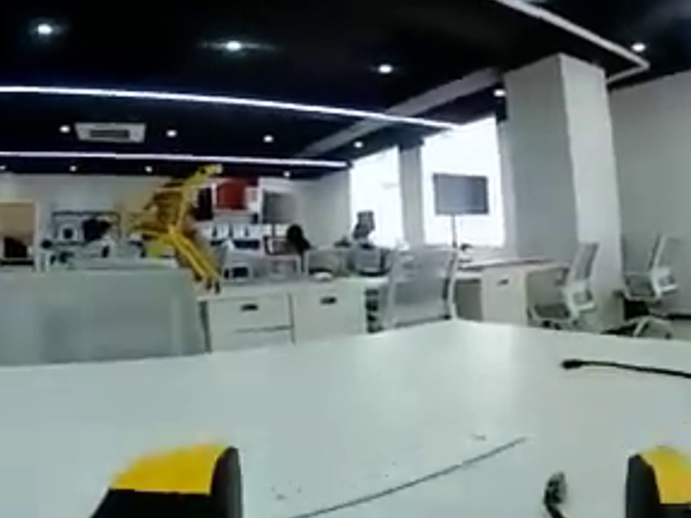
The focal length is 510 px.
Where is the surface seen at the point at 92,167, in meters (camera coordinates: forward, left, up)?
(5.675, 3.156, 1.033)

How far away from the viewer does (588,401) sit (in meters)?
0.48

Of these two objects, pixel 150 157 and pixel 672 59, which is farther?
pixel 150 157

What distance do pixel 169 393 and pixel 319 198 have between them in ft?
18.46

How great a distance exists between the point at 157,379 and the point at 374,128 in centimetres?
544.2

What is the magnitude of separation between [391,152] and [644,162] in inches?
116.29

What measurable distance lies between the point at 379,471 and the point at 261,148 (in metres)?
5.94

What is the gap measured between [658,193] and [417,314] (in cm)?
328.0

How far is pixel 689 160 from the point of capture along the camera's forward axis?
157.04 inches

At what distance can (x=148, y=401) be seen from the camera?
1.867ft

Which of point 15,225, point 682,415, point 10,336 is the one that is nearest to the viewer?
point 682,415

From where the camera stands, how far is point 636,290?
375.9 cm

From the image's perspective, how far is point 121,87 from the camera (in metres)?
4.47

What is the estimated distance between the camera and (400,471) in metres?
0.38

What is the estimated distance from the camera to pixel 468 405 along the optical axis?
51.9cm

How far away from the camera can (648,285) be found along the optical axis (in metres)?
3.56

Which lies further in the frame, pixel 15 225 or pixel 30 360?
pixel 15 225

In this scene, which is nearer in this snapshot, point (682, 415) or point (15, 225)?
point (682, 415)

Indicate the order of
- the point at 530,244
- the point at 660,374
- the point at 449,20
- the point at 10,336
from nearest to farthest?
the point at 660,374 < the point at 10,336 < the point at 449,20 < the point at 530,244

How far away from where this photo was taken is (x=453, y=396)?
1.848ft

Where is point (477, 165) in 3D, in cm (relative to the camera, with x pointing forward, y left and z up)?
(586.4, -157.3, 111.5)

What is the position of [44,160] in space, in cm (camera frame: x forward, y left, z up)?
(525.6, 365.0, 105.5)

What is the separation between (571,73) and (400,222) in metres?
2.80
